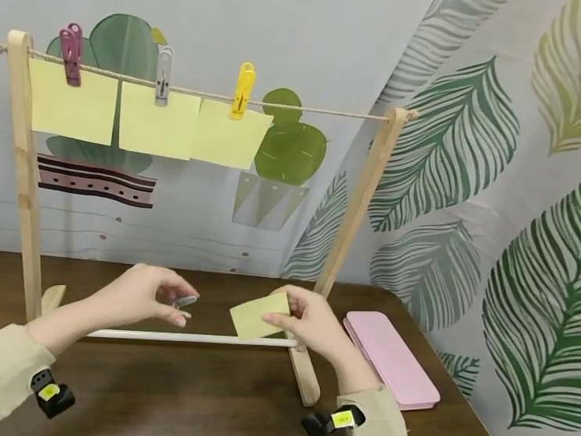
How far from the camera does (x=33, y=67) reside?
0.31 metres

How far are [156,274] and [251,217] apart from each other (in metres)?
0.30

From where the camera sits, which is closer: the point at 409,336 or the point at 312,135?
the point at 312,135

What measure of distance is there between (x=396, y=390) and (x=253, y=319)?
0.30 metres

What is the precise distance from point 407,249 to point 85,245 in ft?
2.17

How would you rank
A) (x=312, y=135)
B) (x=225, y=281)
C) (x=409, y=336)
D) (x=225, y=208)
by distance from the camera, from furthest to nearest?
(x=225, y=281) → (x=409, y=336) → (x=225, y=208) → (x=312, y=135)

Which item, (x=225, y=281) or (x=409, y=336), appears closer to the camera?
(x=409, y=336)

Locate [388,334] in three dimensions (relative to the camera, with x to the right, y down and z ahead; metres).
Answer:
(0.175, 0.237, 0.689)

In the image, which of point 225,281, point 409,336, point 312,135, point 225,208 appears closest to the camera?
point 312,135

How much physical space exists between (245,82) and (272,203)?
337mm

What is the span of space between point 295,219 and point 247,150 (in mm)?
314

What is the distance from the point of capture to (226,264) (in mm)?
763

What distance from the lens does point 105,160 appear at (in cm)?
55.8

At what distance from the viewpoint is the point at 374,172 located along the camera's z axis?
0.44 metres

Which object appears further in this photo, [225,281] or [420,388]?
[225,281]

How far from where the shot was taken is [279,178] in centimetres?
63.1

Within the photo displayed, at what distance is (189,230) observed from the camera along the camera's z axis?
681mm

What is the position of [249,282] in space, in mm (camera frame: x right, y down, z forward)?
(-94, 165, 831)

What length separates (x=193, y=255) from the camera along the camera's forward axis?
2.391 ft

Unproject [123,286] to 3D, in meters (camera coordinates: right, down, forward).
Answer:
(-0.180, 0.082, 0.371)

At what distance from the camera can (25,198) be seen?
368 millimetres

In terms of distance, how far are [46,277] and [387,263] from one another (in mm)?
704

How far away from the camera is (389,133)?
409 millimetres
